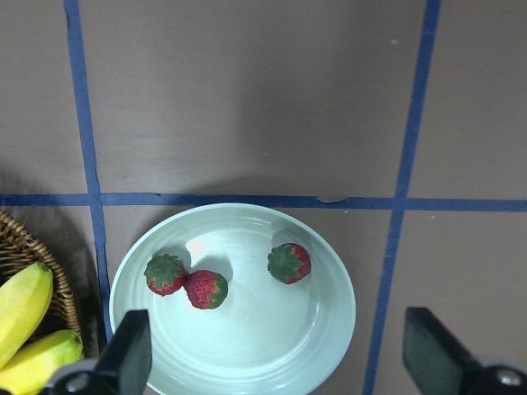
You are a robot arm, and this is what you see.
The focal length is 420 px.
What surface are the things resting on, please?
A grey-brown tiled surface
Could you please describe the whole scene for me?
A pale, round plate holding three strawberries sits on a grey-brown tiled surface with blue lines between the tiles. To the left, part of a woven basket with yellow bananas is visible. Dark gripper fingers show at the bottom edge of the picture.
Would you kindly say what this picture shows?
The picture shows three strawberries on a pale plate, with a basket of bananas partly in view beside it.
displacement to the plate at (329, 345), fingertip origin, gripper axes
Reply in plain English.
Move the gripper 5.5 cm to the right, 11.1 cm down and 17.8 cm forward.
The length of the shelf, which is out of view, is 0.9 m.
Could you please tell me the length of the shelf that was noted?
The shelf is noted as 0.9 m long.
